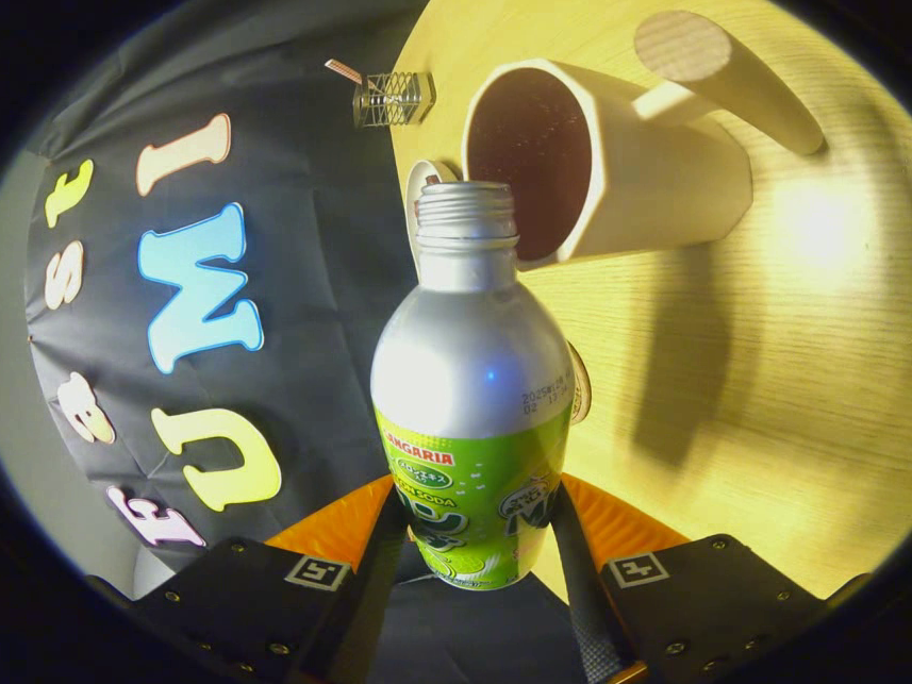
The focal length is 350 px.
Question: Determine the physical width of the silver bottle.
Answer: Close to 56mm.

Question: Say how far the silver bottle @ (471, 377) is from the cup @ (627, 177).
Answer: roughly 78mm

